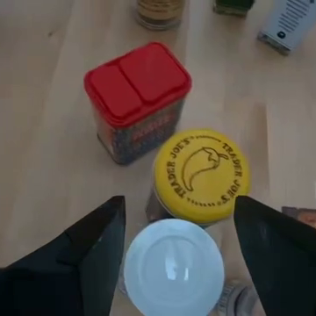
Q: Forward distance along the approach axis, fingertips to the red box at (x=136, y=99)? No need to be exact. Reply in plain English.
A: That'd be 87mm.
Q: Please report the distance between the fingertips and the yellow-lidded jar at (x=201, y=173). No need to be exact. Reply in plain English.
A: That's about 35mm.
Q: Is the red box at (x=136, y=99) on the gripper's right or left side? Reply in plain English.
A: Left, as far as I can tell.
Q: Follow the gripper's pointing line: does it get within 10mm of the white-lidded spice jar at (x=173, y=268)? True or false?
A: False
